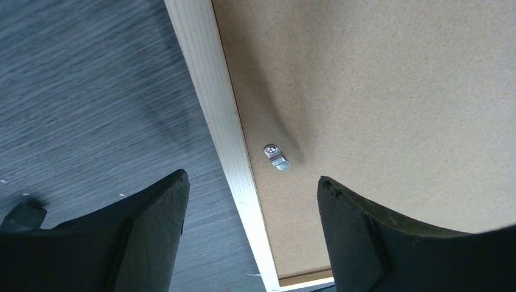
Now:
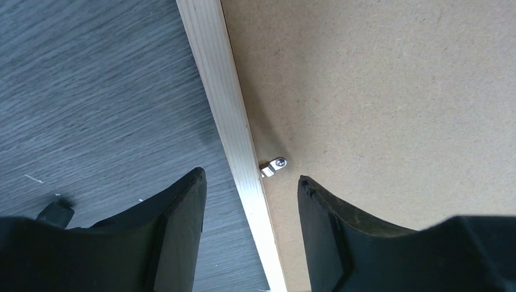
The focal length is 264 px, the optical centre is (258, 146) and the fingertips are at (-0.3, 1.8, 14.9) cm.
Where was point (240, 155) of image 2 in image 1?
[229, 142]
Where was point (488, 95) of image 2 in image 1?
[476, 75]
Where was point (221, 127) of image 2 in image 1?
[208, 114]
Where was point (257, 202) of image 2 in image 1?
[248, 191]
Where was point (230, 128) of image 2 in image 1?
[217, 114]
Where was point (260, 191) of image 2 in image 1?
[250, 179]
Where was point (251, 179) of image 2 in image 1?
[241, 167]
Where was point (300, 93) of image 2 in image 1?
[292, 77]
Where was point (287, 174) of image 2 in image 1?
[277, 160]
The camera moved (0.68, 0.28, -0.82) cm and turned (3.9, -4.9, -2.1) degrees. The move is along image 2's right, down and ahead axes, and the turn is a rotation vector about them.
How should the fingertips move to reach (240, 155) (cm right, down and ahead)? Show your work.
In image 1: (229, 142)
Lens distortion: small, but there's too little parallax to triangulate reliably
Estimated depth ≈ 14.5 cm
Right of the camera = (x − centre x) × depth ÷ focal length = (240 − 258) × 14.5 ÷ 264 = -1.0 cm
Down from the camera = (y − centre y) × depth ÷ focal length = (155 − 146) × 14.5 ÷ 264 = 0.5 cm
Offset = (right, down, depth) − fingertips = (-1.0, 0.5, 14.5) − (-0.3, 1.8, 14.9) = (-0.7, -1.3, -0.4) cm
If I closed now, would that point be between the fingertips? maybe
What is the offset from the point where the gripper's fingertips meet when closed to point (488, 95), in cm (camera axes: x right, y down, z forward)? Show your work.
In image 1: (476, 75)
Lens distortion: small
Corrected for the turn = (476, 75) rotated by (-3.9, 4.9, 2.1) degrees = (515, 98)
Disparity in x = 515 − 488 = 27 px
Pixels from centre = 515 − 258 = 257 px
Depth = (focal length × move right − pixels from centre × move ahead) ÷ disparity = (264 × 0.68 − 257 × (-0.82)) ÷ 27 = (179.52 − (-210.74)) ÷ 27 = 390.26 ÷ 27 = 14.5 cm
Right of the camera ≈ 12.8 cm
Down from the camera ≈ -2.8 cm
Offset = (right, down, depth) − fingertips = (12.8, -2.8, 14.5) − (-0.3, 1.8, 14.9) = (13.1, -4.6, -0.4) cm
If I closed now, would that point be between the fingertips? no
